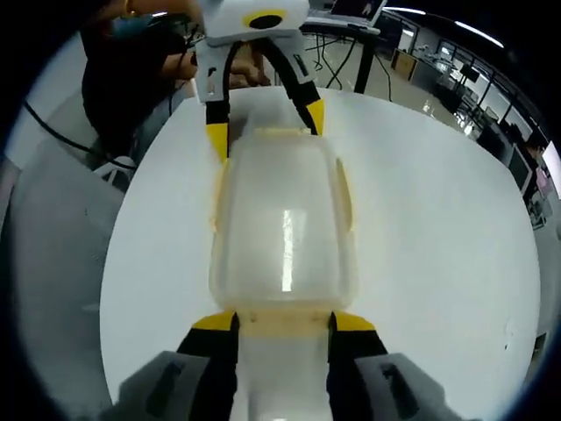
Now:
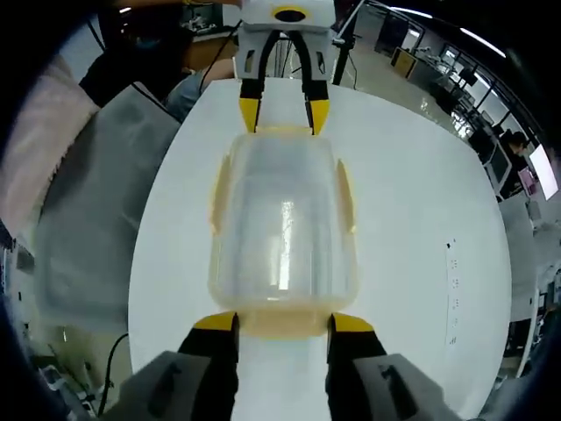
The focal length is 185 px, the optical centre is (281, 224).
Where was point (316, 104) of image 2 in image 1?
moved
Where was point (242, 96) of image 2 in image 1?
moved
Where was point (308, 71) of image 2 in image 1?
moved
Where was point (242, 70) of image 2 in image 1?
moved
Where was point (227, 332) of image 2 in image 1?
on the gripper
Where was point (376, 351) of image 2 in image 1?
on the gripper
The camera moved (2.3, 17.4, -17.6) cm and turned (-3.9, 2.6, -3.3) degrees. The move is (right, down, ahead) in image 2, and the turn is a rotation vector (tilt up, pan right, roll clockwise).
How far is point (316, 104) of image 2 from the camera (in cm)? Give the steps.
Same point in image 1: it moved, so can't triangulate
Depth by eye: about 16.2 cm
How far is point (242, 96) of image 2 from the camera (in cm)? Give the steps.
Same point in image 1: it moved, so can't triangulate
Depth by eye: about 15.5 cm
